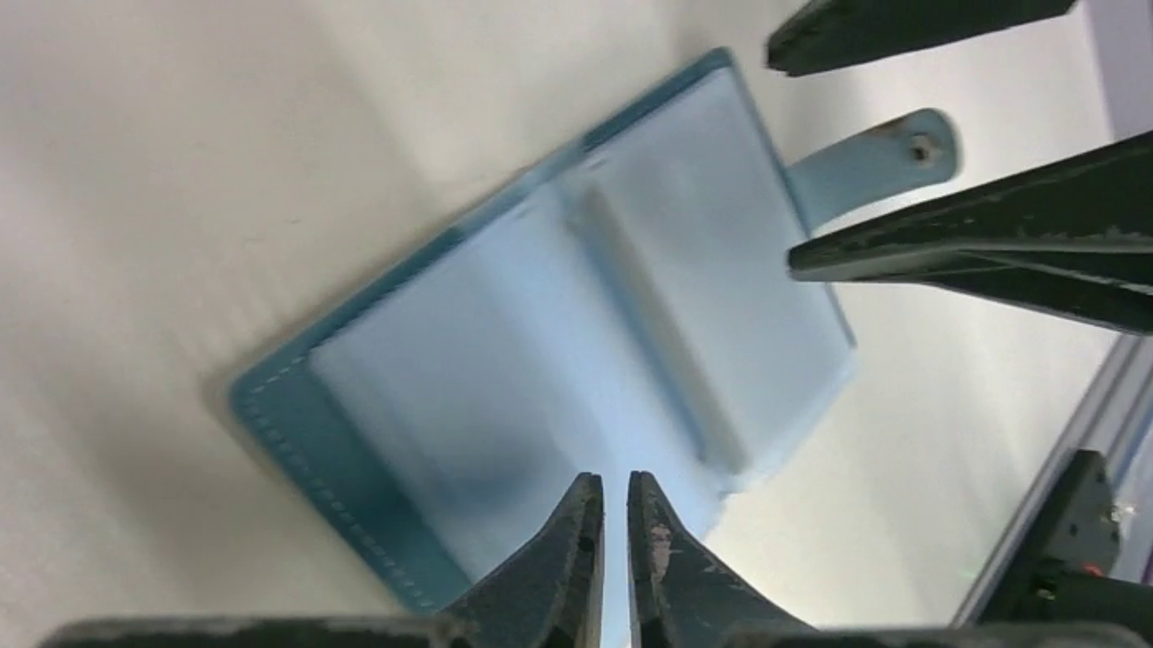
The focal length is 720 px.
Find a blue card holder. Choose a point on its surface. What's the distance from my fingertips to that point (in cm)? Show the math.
Where the fingertips would meet: at (615, 489), depth ≈ 14.9 cm
Blue card holder: at (595, 338), depth ≈ 16.7 cm
Ahead = object depth − fingertip depth = 16.7 − 14.9 = 1.8 cm
Right of the fingertips ≈ -0.5 cm
Down from the fingertips ≈ -3.3 cm
Distance = √(ahead² + right² + down²) = √(1.8² + (-0.5)² + (-3.3)²) = 3.8 cm
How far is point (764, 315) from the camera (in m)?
0.195
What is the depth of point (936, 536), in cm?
28.3
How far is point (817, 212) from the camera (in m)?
0.222
